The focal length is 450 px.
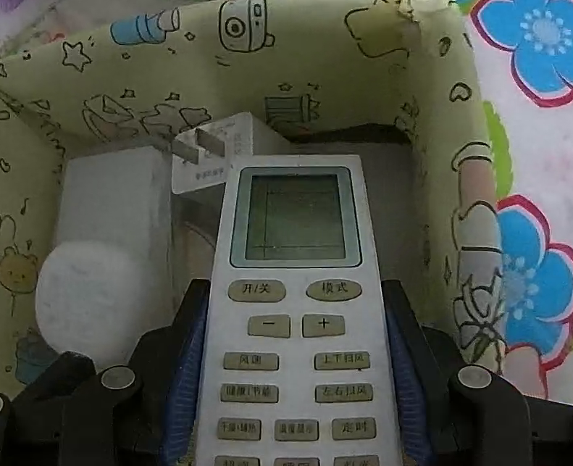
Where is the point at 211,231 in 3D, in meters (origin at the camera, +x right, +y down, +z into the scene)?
(-0.033, 0.000, 0.196)

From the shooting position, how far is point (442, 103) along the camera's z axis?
11.3 cm

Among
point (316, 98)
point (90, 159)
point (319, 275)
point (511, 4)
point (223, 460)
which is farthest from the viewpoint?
point (511, 4)

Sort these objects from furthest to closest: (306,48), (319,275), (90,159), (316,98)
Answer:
(90,159)
(316,98)
(306,48)
(319,275)

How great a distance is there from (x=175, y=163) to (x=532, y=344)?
17.2 centimetres

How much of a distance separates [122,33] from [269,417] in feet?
0.414

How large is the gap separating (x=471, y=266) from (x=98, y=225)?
0.144 metres

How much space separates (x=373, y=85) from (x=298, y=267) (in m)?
0.079

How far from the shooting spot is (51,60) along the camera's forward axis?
0.143 m

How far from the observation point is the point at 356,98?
16.2cm

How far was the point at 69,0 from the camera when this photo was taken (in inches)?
11.29

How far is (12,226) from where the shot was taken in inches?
6.88

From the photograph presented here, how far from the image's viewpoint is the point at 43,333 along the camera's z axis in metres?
0.149

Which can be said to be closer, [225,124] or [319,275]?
[319,275]

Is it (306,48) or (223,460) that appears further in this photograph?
(306,48)

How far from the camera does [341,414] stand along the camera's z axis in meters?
0.093

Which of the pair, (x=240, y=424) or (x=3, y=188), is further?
(x=3, y=188)

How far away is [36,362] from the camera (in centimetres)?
18.4

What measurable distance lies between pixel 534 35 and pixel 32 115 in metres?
0.259

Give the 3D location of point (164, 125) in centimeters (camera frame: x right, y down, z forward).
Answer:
(-5.3, -4.5, 18.3)

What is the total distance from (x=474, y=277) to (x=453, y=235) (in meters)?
0.015

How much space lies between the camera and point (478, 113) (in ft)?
0.334

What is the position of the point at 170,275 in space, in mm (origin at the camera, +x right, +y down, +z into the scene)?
(-46, 17, 172)
